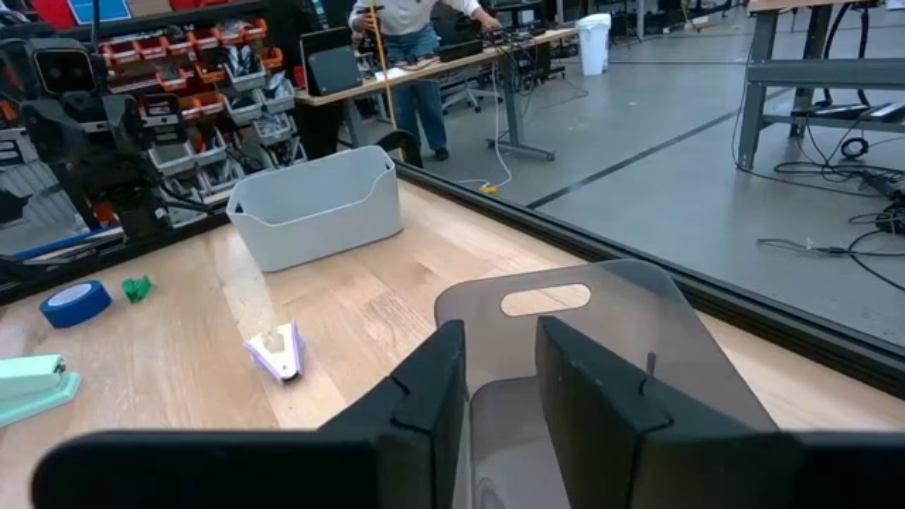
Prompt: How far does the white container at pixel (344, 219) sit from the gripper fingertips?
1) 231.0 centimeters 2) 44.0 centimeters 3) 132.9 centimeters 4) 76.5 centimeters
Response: 2) 44.0 centimeters

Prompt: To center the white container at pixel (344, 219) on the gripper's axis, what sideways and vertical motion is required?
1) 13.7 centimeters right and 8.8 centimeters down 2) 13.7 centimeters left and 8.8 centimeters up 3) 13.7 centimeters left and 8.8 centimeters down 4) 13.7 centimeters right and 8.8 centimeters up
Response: 3) 13.7 centimeters left and 8.8 centimeters down

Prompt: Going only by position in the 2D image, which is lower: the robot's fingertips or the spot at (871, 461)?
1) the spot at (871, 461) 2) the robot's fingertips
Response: 1) the spot at (871, 461)

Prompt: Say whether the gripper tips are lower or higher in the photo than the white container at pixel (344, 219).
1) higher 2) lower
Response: 2) lower

